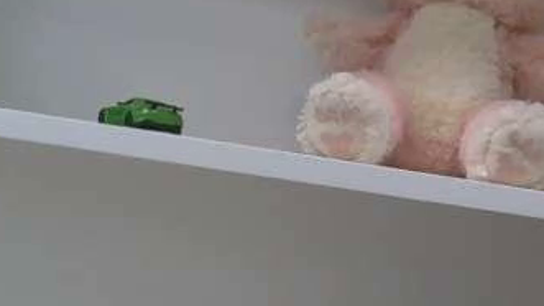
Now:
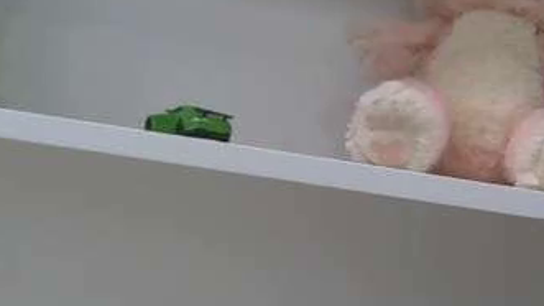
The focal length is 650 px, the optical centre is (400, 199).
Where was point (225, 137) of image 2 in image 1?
[177, 129]
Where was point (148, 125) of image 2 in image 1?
[101, 118]
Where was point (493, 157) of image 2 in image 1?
[448, 149]
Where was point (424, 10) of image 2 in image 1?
[385, 3]
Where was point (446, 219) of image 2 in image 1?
[411, 213]
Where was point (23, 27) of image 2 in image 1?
out of view
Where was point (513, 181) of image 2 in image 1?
[465, 173]
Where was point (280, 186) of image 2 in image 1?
[244, 180]
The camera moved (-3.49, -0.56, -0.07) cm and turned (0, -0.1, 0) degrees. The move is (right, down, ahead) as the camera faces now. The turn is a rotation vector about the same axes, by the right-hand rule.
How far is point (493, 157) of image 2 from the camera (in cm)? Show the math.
Same point in image 1: (448, 149)
Lens distortion: small
Corrected for the turn = (448, 149) rotated by (0, 0.1, 0) degrees = (449, 149)
Disparity in x = 449 - 493 = -44 px
Pixels from centre = 449 - 400 = 49 px
Depth = (focal length * move right - pixels from centre * move ahead) / disparity = (650 * (-3.49) - 49 * (-0.07)) / (-44) = (-2268.5 - (-3.43)) / (-44) = -2265.07 / (-44) = 51.5 cm
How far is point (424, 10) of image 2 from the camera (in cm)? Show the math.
Same point in image 1: (385, 3)
Lens distortion: small
Corrected for the turn = (385, 3) rotated by (0, 0.1, 0) degrees = (386, 3)
Disparity in x = 386 - 424 = -38 px
Pixels from centre = 386 - 400 = -14 px
Depth = (focal length * move right - pixels from centre * move ahead) / disparity = (650 * (-3.49) - (-14) * (-0.07)) / (-38) = (-2268.5 - 0.98) / (-38) = -2269.48 / (-38) = 59.7 cm
